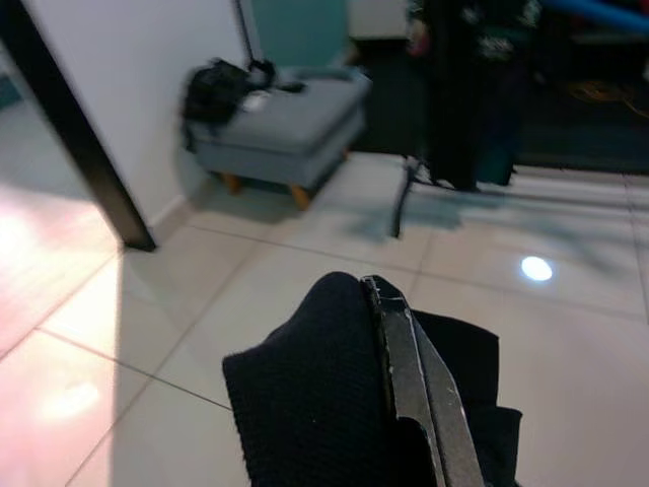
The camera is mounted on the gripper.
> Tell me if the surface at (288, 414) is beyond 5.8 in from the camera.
Nope.
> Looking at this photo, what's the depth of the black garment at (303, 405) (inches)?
About 2.8 in.
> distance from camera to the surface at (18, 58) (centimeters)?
About 93.0 cm.
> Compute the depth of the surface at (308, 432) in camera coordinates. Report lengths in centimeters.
About 6.7 cm.
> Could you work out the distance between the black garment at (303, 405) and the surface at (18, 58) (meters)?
About 1.198 m.
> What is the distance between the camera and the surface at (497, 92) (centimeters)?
About 98.1 cm.
